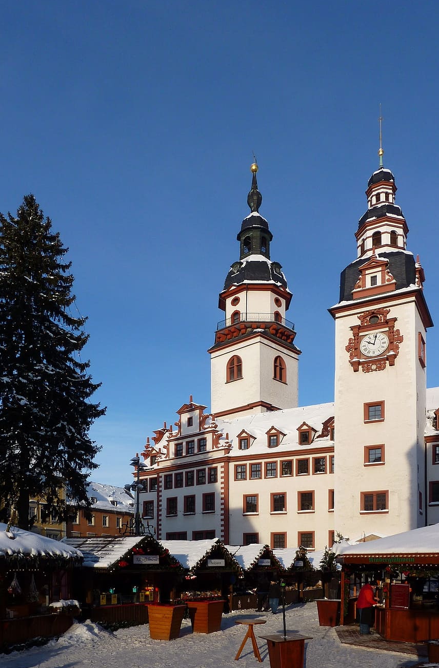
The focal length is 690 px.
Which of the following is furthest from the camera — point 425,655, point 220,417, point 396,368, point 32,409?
point 220,417

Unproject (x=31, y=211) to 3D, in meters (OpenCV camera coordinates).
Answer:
(-8.55, -5.53, 31.18)

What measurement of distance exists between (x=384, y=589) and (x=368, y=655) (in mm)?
8627

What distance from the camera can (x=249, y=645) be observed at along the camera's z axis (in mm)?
20657

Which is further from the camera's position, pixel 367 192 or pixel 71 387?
pixel 367 192

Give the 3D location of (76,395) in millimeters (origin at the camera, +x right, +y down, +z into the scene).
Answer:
(-6247, 2682, 30051)

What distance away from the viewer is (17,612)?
20.1 m

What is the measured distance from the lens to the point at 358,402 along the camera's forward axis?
43.3 m

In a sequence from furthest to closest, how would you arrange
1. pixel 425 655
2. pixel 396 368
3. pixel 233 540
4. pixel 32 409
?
pixel 233 540, pixel 396 368, pixel 32 409, pixel 425 655

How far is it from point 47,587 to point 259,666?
8.29 m

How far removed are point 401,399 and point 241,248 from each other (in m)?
31.8

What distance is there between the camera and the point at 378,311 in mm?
43620

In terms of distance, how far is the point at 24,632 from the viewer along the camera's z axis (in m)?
19.5

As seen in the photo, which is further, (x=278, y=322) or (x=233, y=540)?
(x=278, y=322)

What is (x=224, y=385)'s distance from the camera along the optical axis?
6305 centimetres

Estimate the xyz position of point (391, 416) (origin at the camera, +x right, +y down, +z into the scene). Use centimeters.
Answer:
(1035, 498, 4168)

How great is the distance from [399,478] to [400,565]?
19.9 m

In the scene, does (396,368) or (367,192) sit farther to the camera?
(367,192)

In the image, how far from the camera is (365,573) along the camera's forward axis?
2970 centimetres

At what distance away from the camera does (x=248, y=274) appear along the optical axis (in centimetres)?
6484

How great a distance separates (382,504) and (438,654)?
2511cm

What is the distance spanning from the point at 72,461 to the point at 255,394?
104 ft

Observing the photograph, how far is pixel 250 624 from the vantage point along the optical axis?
18438 millimetres
